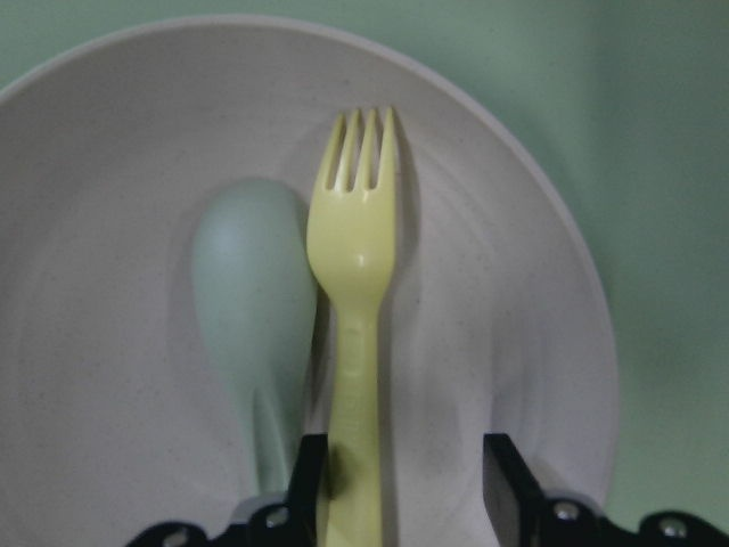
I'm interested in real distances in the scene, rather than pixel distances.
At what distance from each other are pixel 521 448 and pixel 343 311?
0.069 m

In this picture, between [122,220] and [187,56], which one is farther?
[122,220]

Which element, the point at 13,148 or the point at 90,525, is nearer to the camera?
the point at 13,148

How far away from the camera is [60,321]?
159mm

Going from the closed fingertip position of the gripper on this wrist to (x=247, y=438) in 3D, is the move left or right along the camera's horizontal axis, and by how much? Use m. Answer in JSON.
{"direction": "left", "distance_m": 0.046}

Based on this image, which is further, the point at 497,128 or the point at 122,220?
the point at 122,220

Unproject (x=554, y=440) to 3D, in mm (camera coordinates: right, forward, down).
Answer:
(54, 151, 47)

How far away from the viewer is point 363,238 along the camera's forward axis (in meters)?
0.138

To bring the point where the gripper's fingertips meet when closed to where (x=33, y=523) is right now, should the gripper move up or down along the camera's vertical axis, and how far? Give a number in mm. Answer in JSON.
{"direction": "down", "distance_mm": 19}

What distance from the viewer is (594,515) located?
0.358 feet

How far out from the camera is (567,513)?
10.9 centimetres

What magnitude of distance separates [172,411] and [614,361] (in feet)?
0.416

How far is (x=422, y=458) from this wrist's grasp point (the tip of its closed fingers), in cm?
0.6

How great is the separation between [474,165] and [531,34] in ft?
0.162

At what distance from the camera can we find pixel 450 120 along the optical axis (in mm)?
137

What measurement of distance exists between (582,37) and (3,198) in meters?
0.173

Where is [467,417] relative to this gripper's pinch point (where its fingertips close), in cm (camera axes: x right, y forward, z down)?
(1.9, 0.1, -1.4)

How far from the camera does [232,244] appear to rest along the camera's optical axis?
145 mm

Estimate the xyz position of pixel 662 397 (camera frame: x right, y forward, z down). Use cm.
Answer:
(9.2, 16.3, 3.8)

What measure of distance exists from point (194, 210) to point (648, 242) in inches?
5.39

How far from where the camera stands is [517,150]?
132mm

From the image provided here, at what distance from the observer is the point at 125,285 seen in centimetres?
15.9

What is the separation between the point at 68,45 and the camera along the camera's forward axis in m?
0.157

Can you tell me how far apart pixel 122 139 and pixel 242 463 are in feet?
0.330

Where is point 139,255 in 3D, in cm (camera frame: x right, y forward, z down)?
(-6.8, 15.8, -0.6)
